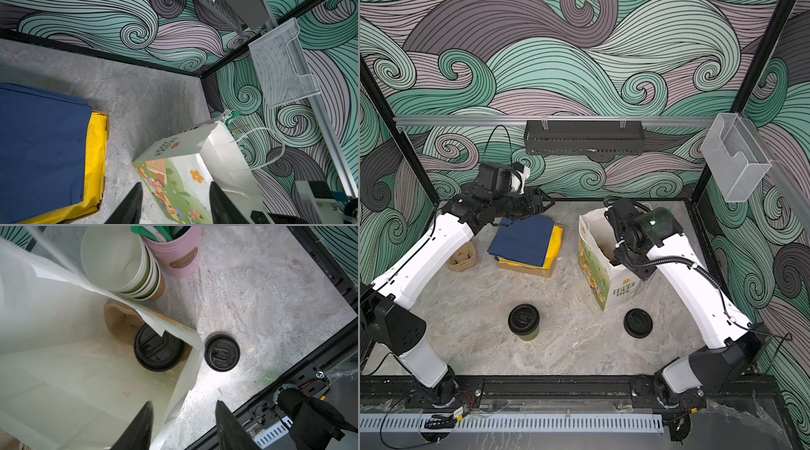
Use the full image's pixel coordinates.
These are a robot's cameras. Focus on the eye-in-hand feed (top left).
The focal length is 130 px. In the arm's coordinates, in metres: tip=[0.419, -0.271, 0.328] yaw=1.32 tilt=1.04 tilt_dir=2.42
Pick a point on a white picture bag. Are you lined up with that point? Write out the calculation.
White picture bag: pixel (174, 174)
Where the gripper would land if lowered straight down: (103, 179)
Offset right in the picture ≈ 0.104 m
Offset up in the picture ≈ 0.007 m
Picture right, in the arm's axes = (cos(yaw), sin(yaw)) = (cos(1.32), sin(1.32)) = (0.248, 0.969)
Picture up, in the arm's axes = (-sin(yaw), cos(yaw)) = (-0.969, 0.248)
Move = offset right × picture right + offset up × picture up = 0.104 × (0.248, 0.969) + 0.007 × (-0.969, 0.248) = (0.019, 0.103) m
Target = tip + move = (0.419, -0.271) + (0.019, 0.103) = (0.438, -0.168) m
Distance to move = √(0.019² + 0.103²) = 0.105 m
Lined up (within 0.02 m)? 0.105 ≥ 0.02, so no
